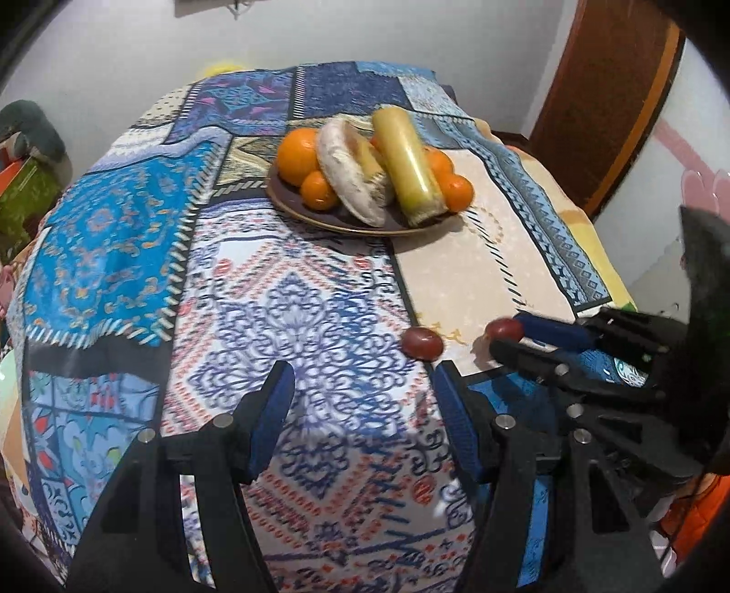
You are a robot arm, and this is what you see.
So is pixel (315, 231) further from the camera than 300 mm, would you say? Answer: no
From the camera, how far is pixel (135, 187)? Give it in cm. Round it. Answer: 21 cm
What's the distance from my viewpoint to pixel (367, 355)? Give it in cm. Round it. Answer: 17 cm
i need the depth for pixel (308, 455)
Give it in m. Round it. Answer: 0.13 m
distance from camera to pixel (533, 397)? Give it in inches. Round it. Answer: 6 in
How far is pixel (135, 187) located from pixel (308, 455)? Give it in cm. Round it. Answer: 31 cm
